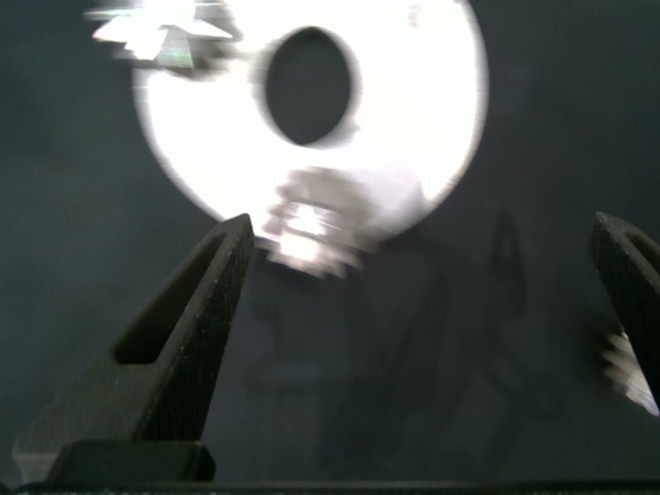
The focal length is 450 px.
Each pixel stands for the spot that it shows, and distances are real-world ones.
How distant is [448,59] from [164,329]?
15.1cm

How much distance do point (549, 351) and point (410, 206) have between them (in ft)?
0.324

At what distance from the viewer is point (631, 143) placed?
182 millimetres

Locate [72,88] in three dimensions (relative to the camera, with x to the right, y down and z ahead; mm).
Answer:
(-110, -69, 206)

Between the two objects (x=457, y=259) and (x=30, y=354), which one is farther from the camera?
(x=30, y=354)

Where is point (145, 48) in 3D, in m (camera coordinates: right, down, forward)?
(-0.066, -0.072, 0.169)

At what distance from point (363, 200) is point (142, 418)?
0.452 ft

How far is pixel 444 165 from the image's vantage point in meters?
0.187

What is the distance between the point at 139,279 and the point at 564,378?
20.9cm

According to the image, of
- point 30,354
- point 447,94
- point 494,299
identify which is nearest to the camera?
point 447,94

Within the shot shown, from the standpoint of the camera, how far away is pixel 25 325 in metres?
0.230

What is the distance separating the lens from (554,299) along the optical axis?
0.199 meters

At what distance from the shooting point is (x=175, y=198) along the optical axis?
210 mm

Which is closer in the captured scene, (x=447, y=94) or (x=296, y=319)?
(x=447, y=94)

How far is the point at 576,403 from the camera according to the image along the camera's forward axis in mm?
208

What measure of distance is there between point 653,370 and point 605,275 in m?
0.029

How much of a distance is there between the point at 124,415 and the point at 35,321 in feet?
0.629

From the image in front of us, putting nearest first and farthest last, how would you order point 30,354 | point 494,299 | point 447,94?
point 447,94
point 494,299
point 30,354

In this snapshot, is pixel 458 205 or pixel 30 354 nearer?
pixel 458 205

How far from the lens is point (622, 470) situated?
0.212 m

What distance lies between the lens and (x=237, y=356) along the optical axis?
0.727ft

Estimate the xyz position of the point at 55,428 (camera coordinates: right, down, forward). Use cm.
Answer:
(-4.0, 2.7, 7.1)

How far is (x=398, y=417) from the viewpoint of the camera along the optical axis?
219mm
